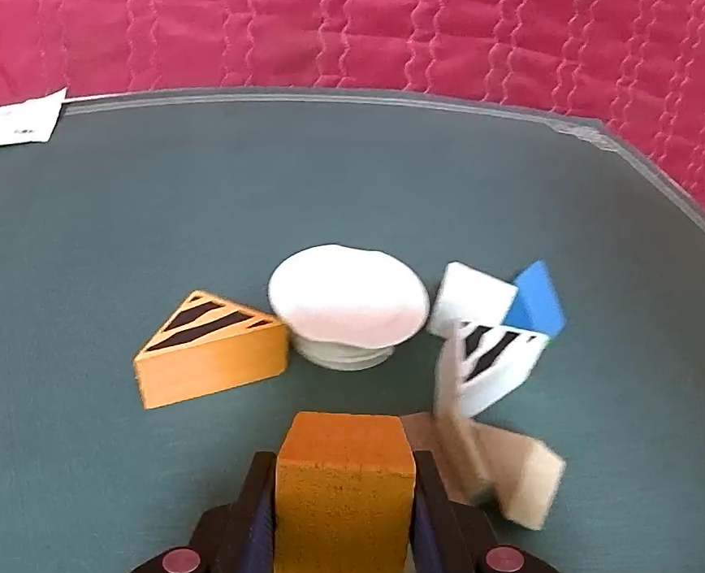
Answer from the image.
Camera distance of the orange wooden block at pixel 343,520?
(A) 4 inches
(B) 13 inches
(C) 7 inches
(D) 25 inches
A
Work out how far the white dome at pixel 349,305 is from the camera's viewpoint.
(A) 15 inches
(B) 52 inches
(C) 28 inches
(D) 8 inches
D
What's the distance between the orange striped wedge at pixel 211,358 and the blue tile at pixel 540,305?
(A) 11 inches
(B) 6 inches
B
what is distance of the orange striped wedge at pixel 211,358 to the camera
(A) 2 inches
(B) 4 inches
(C) 7 inches
C
Taking depth into account, what's the distance between the white striped wedge at pixel 495,370 and the spot at pixel 455,378? A rough figure will do.
1 inch.
From the camera, how far is the green mat at pixel 20,414?
(A) 6 inches
(B) 4 inches
A
need distance the orange wooden block at pixel 343,520 to the green mat at pixel 20,414
(A) 19 inches
(B) 6 inches
(C) 10 inches
B
